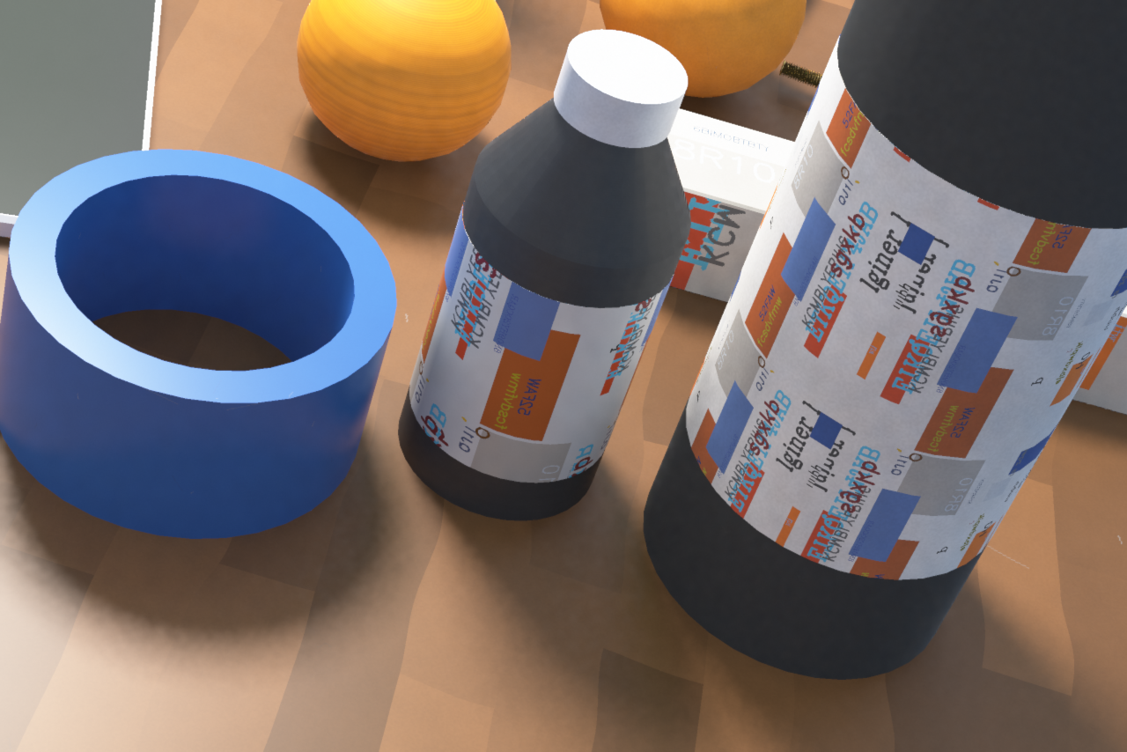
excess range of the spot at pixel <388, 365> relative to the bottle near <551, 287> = 9 centimetres
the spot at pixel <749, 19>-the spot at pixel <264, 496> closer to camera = The spot at pixel <264, 496>
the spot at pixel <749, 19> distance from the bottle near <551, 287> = 22 centimetres
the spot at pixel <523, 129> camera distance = 51 centimetres
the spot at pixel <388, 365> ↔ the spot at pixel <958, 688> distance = 18 centimetres
